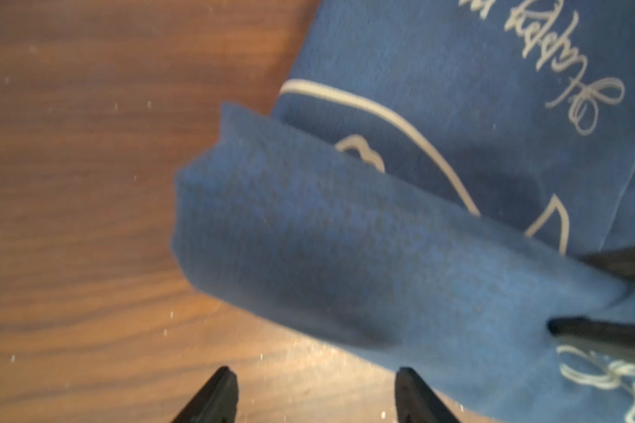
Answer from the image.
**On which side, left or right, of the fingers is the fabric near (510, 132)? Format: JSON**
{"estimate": "right"}

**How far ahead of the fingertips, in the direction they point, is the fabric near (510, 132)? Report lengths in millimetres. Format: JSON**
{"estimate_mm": 89}

